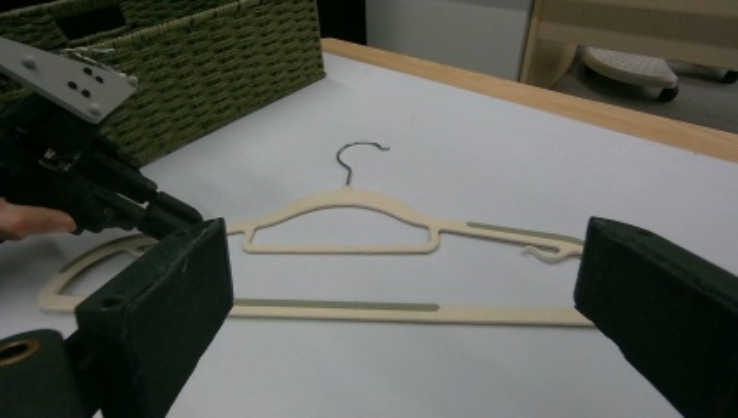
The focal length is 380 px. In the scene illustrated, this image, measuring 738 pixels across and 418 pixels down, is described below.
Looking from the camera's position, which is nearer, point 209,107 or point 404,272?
point 404,272

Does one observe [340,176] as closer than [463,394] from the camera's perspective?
No

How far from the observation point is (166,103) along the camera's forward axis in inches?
15.31

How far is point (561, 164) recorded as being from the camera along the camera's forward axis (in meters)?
0.342

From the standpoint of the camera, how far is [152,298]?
6.2 centimetres

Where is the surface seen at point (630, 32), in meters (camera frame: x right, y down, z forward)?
(0.827, -0.555, 1.181)

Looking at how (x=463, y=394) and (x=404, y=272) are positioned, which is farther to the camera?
(x=404, y=272)

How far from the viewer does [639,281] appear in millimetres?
75

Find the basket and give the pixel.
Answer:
[216, 70]

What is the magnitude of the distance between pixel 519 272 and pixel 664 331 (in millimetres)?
195

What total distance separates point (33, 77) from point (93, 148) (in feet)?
0.245

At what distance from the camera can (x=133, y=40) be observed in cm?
34.4

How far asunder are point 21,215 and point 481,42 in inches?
60.67

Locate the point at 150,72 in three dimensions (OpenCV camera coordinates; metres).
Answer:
(-0.213, -0.133, 0.367)

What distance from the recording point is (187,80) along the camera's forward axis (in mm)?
395

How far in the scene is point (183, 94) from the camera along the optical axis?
1.305 feet

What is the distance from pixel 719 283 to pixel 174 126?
0.445 meters

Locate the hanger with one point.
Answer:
[348,204]

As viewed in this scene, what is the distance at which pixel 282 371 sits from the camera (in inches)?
8.65
